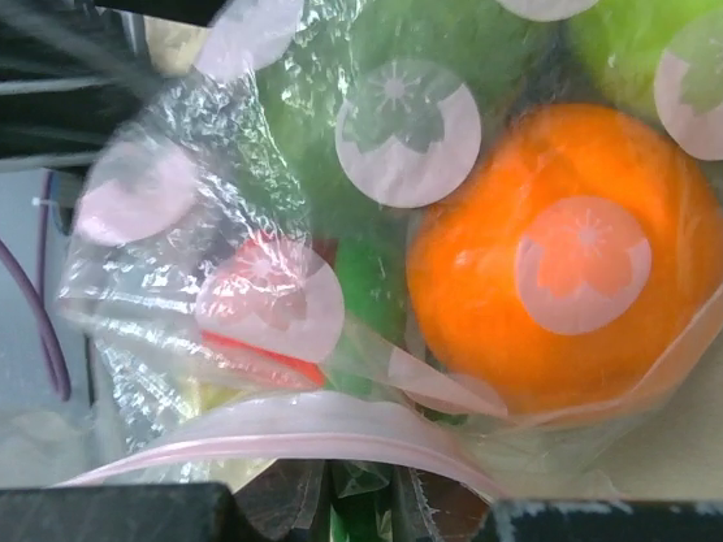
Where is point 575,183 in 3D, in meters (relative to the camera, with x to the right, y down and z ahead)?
(0.042, -0.017, 0.110)

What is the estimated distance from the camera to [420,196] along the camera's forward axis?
0.111 meters

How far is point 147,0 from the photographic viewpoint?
18.3 cm

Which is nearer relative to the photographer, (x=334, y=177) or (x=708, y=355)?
(x=334, y=177)

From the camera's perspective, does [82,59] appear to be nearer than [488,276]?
No

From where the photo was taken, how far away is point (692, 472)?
0.515 feet

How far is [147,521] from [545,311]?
8.7cm

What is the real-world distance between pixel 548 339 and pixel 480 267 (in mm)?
19

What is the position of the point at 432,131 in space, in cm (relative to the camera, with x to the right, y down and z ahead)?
(1.4, -2.7, 11.0)

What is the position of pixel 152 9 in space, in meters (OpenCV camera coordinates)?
(-0.068, -0.085, 0.186)

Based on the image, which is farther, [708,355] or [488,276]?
[708,355]

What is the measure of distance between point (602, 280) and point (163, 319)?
0.289 ft

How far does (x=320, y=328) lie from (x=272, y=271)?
1.5 cm

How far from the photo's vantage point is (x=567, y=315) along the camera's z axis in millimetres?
108

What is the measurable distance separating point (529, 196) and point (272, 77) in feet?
0.183

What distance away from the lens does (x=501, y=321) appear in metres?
0.109

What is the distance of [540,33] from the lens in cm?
11.0

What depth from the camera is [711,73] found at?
10.7 cm

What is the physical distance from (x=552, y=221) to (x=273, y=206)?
0.055 meters

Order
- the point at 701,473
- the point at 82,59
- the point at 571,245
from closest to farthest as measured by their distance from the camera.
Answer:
the point at 571,245 → the point at 82,59 → the point at 701,473

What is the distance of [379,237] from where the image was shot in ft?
0.384

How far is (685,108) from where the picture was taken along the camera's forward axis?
11.0 cm

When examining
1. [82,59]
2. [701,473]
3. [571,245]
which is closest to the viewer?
[571,245]
